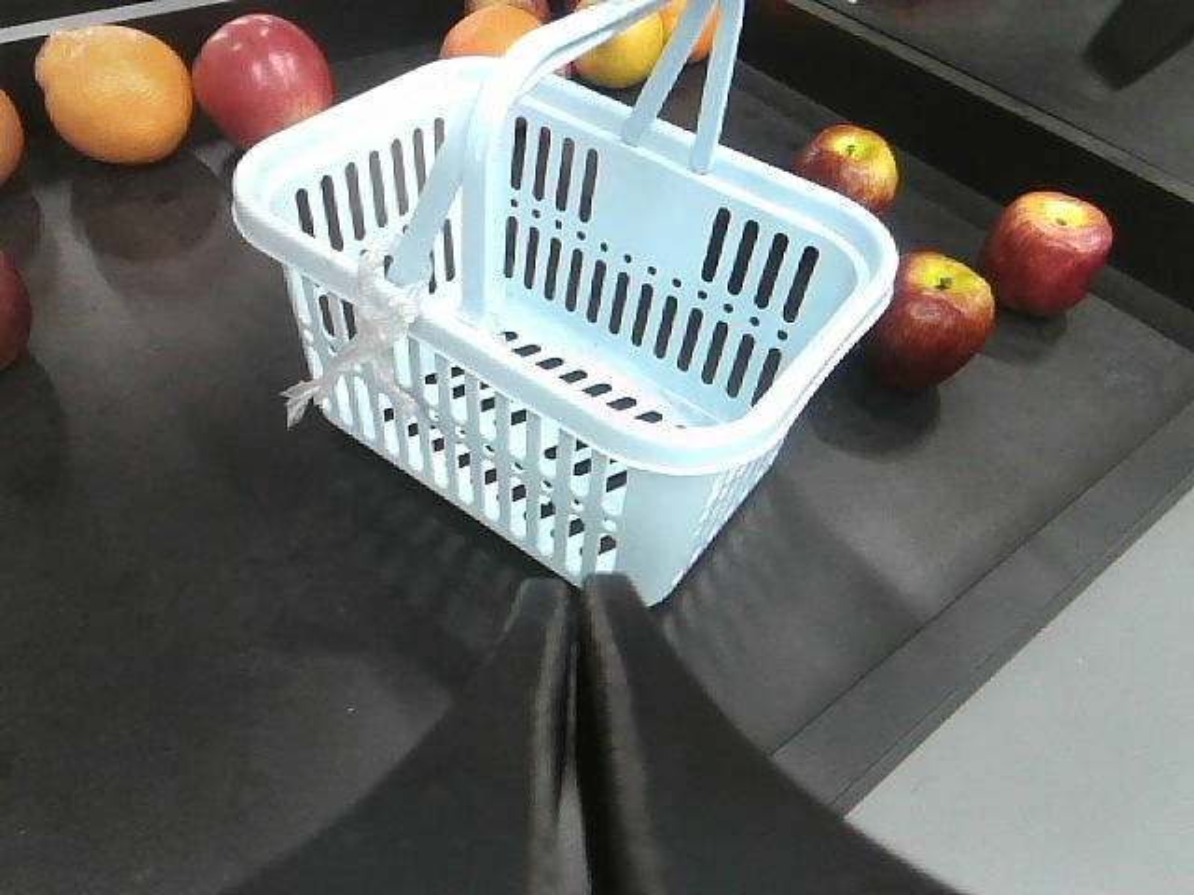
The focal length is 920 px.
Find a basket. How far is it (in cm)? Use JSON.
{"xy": [558, 355], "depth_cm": 56.1}
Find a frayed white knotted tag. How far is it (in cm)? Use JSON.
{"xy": [355, 355], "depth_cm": 35.5}
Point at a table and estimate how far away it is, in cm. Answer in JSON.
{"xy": [185, 614], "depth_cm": 42.5}
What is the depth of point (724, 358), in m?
0.507
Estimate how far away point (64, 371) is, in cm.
52.7
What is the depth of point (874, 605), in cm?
45.5
